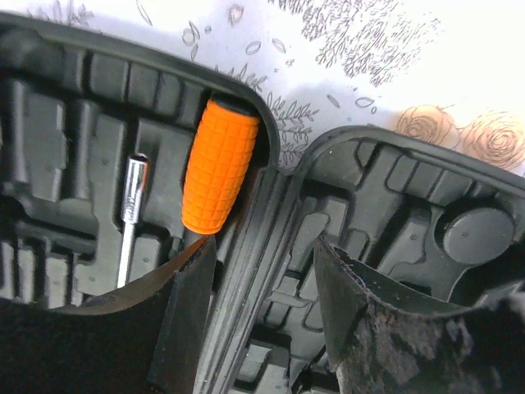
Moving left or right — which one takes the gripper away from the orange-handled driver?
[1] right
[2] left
[1]
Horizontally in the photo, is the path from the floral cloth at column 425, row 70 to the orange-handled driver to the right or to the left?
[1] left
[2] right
[1]
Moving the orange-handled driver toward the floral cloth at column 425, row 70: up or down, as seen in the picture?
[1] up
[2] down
[1]
